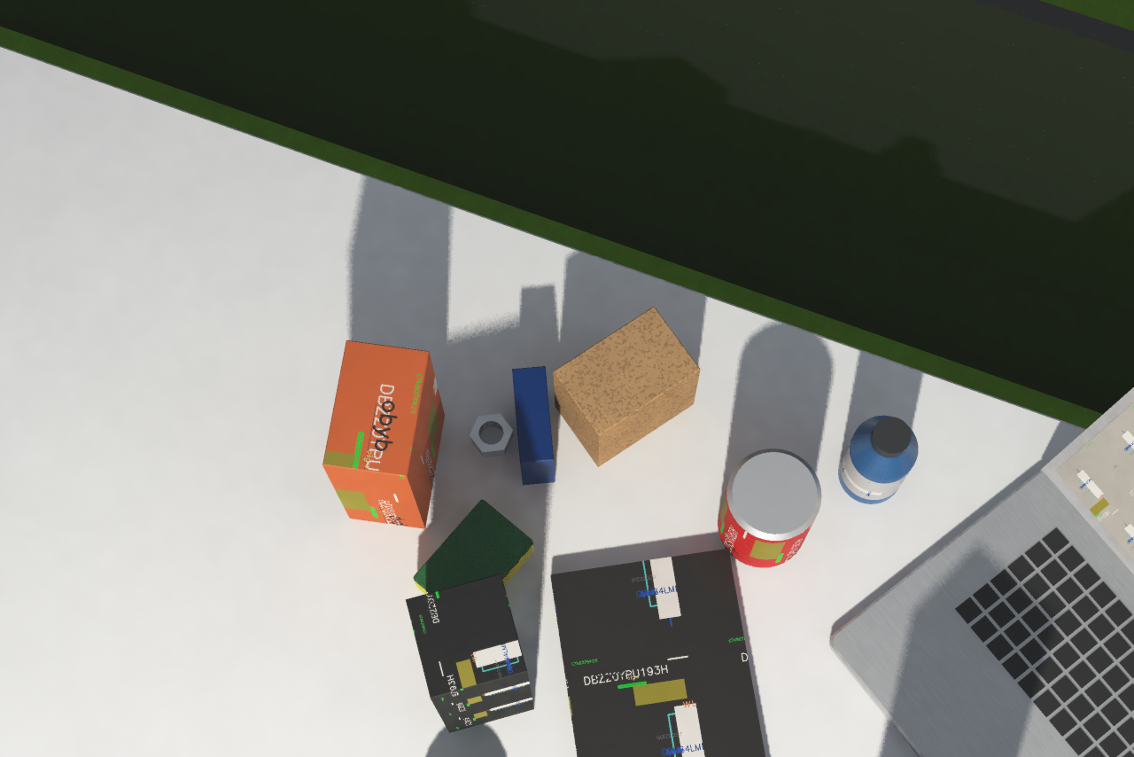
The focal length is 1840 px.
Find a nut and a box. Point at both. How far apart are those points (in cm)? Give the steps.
Nut: pixel (489, 423), depth ≈ 155.7 cm
Box: pixel (384, 433), depth ≈ 138.7 cm
Difference across the image ≈ 7.2 cm
Depth difference = 155.7 - 138.7 = 17.0 cm
Total distance = sqrt(difference across the image^2 + depth difference^2) = sqrt(7.2^2 + 17.0^2) = 18.5 cm
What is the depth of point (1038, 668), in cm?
148.9
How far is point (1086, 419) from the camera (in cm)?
228.4
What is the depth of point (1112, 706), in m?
1.48
